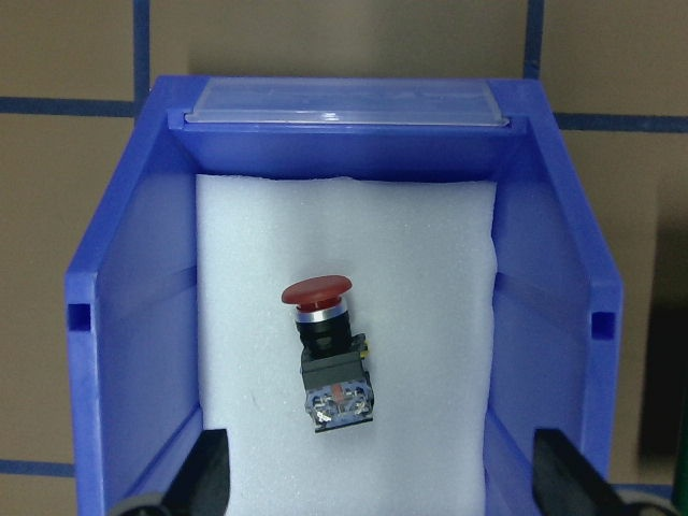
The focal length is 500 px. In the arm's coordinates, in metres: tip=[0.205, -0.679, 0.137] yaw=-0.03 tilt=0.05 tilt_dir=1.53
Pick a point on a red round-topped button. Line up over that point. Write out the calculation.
Red round-topped button: at (314, 295)
Where the gripper would land: (370, 348)
Offset right in the image ≈ -0.030 m
Offset up in the image ≈ 0.034 m
Image right, in the arm's axes = (cos(yaw), sin(yaw)) = (cos(-0.03), sin(-0.03)) = (1.000, -0.030)
Image up, in the arm's axes = (-sin(yaw), cos(yaw)) = (0.030, 1.000)
Move = offset right × image right + offset up × image up = -0.030 × (1.000, -0.030) + 0.034 × (0.030, 1.000) = (-0.029, 0.035) m
Target = tip + move = (0.205, -0.679) + (-0.029, 0.035) = (0.176, -0.644) m
Distance to move = √((-0.029)² + 0.035²) = 0.045 m
Lined up to begin with (within 0.02 m)? 0.045 ≥ 0.02, so no
